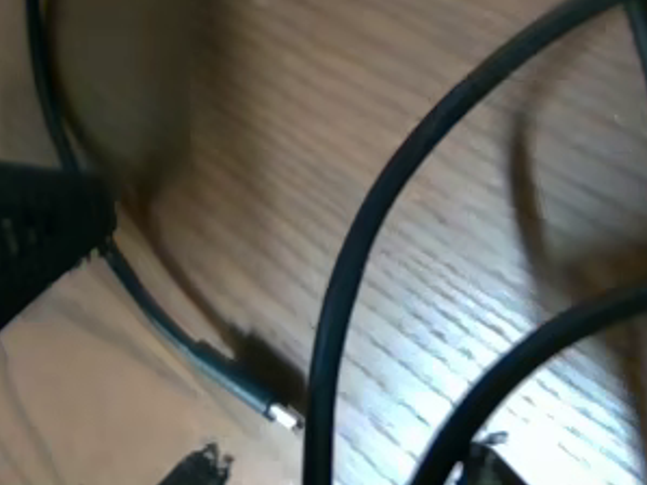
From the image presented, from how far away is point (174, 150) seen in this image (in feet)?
0.591

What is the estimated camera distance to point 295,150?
15.9 cm

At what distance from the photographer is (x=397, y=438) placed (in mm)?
150

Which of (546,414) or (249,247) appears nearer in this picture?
(546,414)

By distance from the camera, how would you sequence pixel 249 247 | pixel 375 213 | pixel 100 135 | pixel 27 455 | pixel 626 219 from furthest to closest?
pixel 27 455 > pixel 100 135 > pixel 249 247 > pixel 375 213 > pixel 626 219

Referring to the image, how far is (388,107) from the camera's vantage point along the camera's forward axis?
0.144m

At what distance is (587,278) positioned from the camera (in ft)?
0.409

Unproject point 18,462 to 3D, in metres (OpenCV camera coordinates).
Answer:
(-0.104, 0.075, 0.237)

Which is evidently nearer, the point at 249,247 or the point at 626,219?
the point at 626,219

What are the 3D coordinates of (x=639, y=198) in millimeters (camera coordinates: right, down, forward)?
(53, -7, 119)

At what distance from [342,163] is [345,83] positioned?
0.017 meters

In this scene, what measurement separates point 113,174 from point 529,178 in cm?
11.6

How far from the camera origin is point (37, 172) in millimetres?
171

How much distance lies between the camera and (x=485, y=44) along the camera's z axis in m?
0.131

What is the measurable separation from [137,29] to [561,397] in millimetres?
136

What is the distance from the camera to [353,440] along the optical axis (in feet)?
0.514

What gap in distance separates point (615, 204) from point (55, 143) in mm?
154

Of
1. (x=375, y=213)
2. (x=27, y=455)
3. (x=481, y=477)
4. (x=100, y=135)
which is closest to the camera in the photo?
(x=481, y=477)

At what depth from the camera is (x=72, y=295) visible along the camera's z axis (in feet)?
0.692

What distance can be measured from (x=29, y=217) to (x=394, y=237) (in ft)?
0.291

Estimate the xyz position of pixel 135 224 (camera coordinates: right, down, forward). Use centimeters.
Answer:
(-5.1, -0.5, 19.2)

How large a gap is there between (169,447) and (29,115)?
0.356ft

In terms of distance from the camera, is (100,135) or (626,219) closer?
(626,219)
